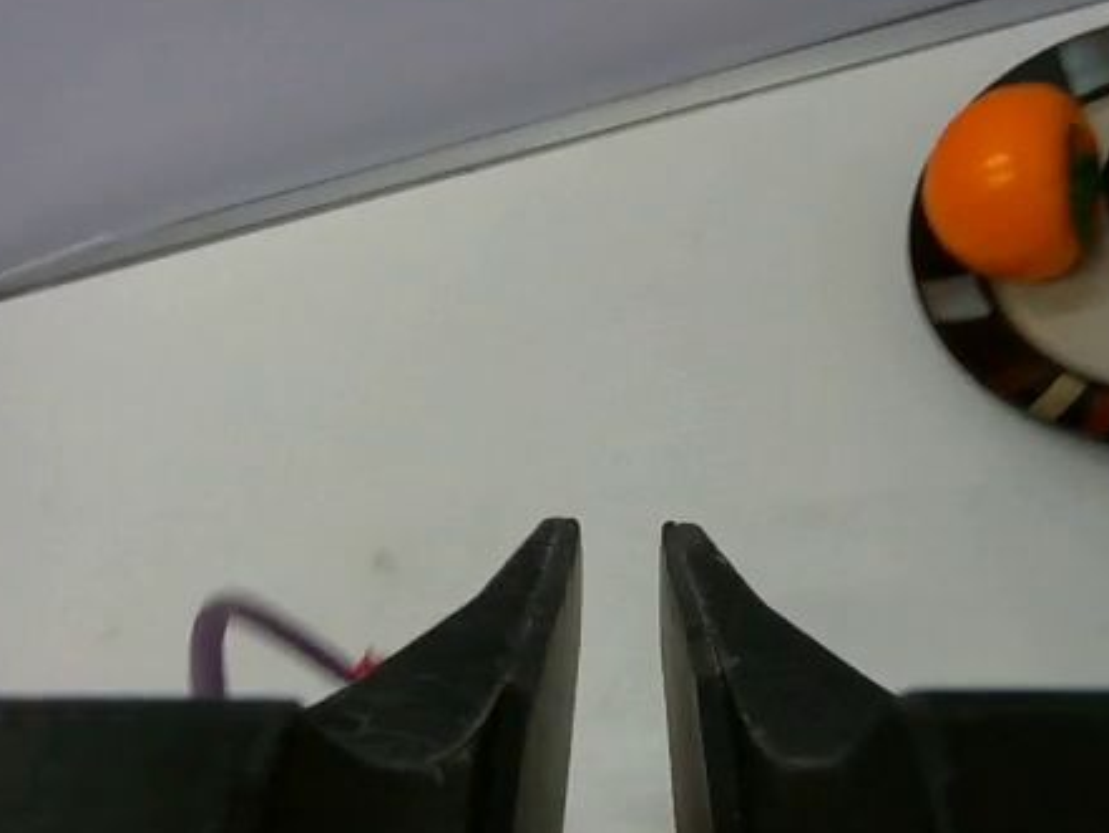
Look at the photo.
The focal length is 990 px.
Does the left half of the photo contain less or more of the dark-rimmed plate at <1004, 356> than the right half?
Less.
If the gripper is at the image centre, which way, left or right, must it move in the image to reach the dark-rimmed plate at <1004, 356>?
Right.
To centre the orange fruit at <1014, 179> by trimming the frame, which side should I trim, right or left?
Left.
